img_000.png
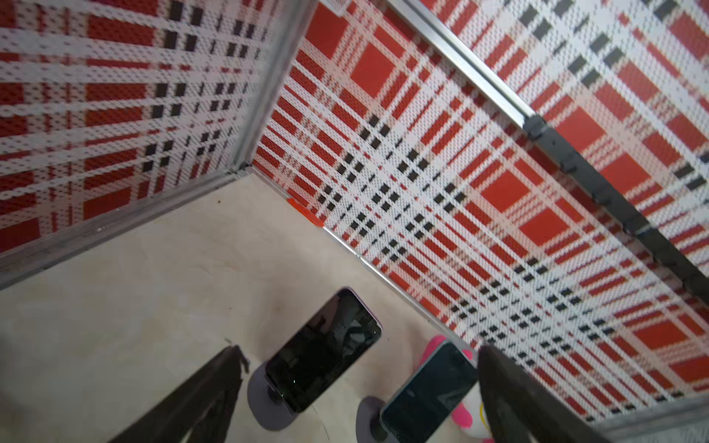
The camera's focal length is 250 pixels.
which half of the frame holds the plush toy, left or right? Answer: right
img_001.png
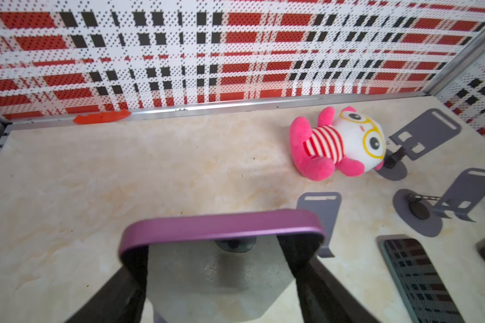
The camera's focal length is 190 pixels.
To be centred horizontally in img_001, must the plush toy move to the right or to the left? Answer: left
